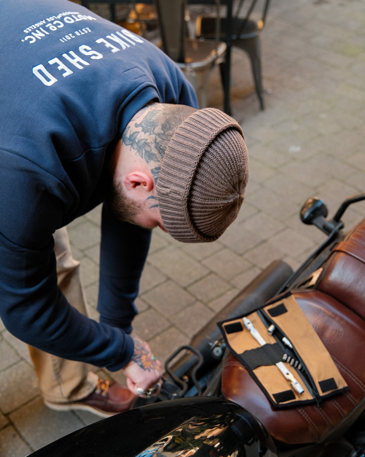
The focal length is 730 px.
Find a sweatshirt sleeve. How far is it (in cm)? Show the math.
Location: (120, 270)
Endpoints: (117, 326), (123, 222)
Size in the image = √((123 - 117)² + (326 - 222)²) = 104 px
True size ≈ 27.0 cm
Distance from the camera = focal length · true size / size in the image = 730 · 27.0 / 104 = 189.5 cm
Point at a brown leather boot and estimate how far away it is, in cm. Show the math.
Location: (100, 400)
Endpoints: (48, 407), (135, 395)
Size in the image = √((135 - 48)² + (407 - 395)²) = 88 px
True size ≈ 26.4 cm
Distance from the camera = focal length · true size / size in the image = 730 · 26.4 / 88 = 219.0 cm
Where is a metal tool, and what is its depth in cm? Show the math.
Location: (278, 364)
Endpoints: (243, 318), (301, 393)
Size in the image = √((301 - 243)² + (393 - 318)²) = 95 px
True size ≈ 21.0 cm
Distance from the camera = focal length · true size / size in the image = 730 · 21.0 / 95 = 161.4 cm
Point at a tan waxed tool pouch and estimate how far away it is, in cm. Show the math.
Location: (283, 354)
Endpoints: (242, 316), (328, 396)
Size in the image = √((328 - 242)² + (396 - 316)²) = 117 px
True size ≈ 26.4 cm
Distance from the camera = focal length · true size / size in the image = 730 · 26.4 / 117 = 164.7 cm
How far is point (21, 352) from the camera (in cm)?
241.2
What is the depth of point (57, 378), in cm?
211.7
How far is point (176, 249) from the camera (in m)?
2.922
